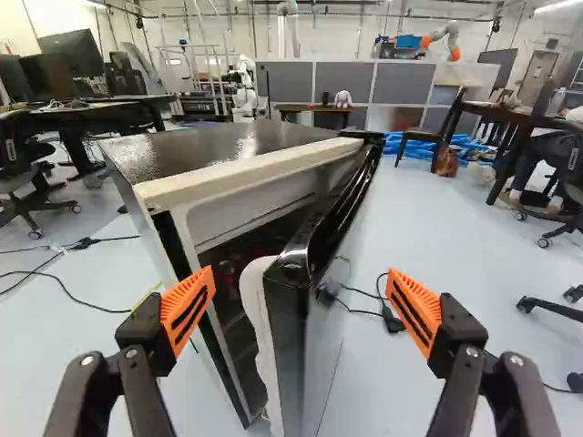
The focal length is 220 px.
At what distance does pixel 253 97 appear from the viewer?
106.64 inches

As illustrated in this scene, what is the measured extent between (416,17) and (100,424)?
8.46 metres

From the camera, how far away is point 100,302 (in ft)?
3.45

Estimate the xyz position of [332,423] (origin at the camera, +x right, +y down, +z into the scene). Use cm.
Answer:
(10.1, 62.0, 67.8)

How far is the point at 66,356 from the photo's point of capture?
827mm

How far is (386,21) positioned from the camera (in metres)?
5.64

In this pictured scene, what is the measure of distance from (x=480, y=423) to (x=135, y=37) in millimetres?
8048

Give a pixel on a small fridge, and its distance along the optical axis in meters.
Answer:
[219,149], 0.394 meters

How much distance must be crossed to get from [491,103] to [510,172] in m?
0.90

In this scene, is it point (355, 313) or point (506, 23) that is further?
point (506, 23)

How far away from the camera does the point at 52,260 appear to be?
129.7 cm

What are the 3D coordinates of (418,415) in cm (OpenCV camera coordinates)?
(38.7, 61.5, 69.6)

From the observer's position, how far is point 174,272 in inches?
11.67

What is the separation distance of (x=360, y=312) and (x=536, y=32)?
8692mm

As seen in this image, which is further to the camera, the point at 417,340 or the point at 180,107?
the point at 180,107

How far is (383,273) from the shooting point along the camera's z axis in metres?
1.26

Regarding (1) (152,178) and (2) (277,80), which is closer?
(1) (152,178)

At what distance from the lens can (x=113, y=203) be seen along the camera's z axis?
1977mm
